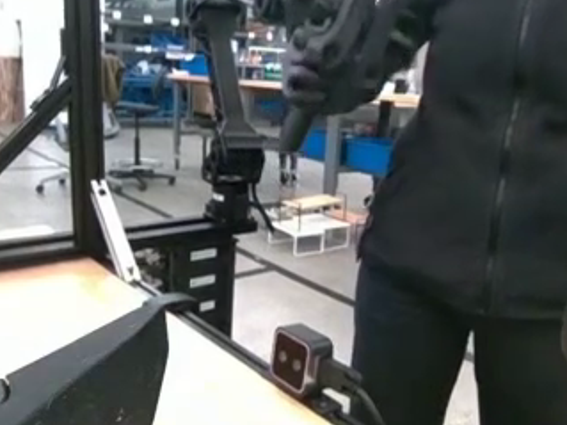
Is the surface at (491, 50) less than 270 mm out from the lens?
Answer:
no
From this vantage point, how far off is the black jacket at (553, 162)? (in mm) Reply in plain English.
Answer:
In this image, the depth of the black jacket at (553, 162) is roughly 548 mm.
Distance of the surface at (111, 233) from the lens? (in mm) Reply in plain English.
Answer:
From the viewpoint of this photo, the surface at (111, 233) is 739 mm away.
